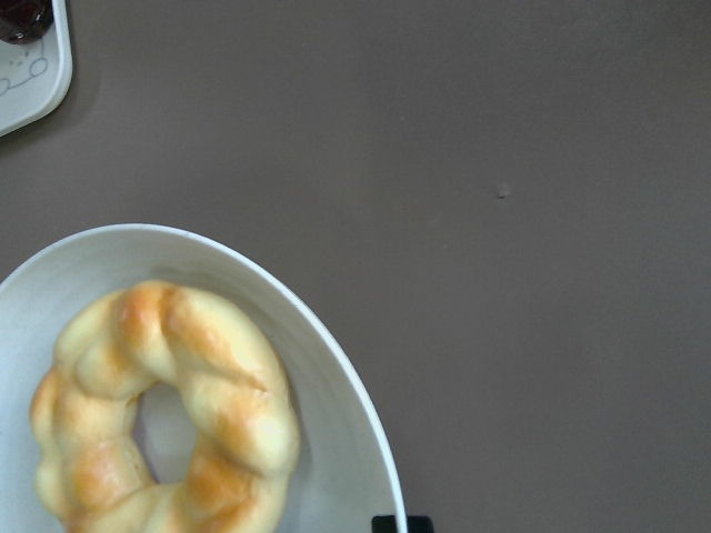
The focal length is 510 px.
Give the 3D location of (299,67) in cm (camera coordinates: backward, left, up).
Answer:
(-28.0, 3.1, 10.8)

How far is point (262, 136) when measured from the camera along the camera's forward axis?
0.287 meters

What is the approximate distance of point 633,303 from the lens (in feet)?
0.701

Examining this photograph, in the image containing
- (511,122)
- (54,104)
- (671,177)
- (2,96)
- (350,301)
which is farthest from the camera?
(2,96)

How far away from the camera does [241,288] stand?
20.3cm

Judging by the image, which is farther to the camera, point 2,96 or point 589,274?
point 2,96

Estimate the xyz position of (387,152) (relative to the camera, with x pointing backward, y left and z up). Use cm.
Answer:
(-25.8, -1.5, 5.6)

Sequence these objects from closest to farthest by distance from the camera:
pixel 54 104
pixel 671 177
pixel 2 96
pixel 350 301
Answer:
pixel 671 177 → pixel 350 301 → pixel 54 104 → pixel 2 96

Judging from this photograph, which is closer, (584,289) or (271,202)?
(584,289)

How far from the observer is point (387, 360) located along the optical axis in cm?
25.5

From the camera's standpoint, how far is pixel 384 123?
0.259 meters

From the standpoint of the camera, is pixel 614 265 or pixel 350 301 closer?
pixel 614 265

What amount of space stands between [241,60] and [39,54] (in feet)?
0.573

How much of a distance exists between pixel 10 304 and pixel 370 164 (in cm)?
17.2

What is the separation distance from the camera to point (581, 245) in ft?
0.729

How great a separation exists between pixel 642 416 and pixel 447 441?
0.084 meters

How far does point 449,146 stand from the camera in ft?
0.807

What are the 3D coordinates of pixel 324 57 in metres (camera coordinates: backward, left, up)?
(-0.274, 0.017, 0.111)

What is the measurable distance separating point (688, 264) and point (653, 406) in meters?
0.060

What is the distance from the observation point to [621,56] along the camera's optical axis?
21.8cm

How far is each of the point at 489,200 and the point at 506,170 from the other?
1.5 centimetres

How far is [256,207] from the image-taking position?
28.7 cm

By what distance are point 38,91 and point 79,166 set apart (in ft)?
0.222
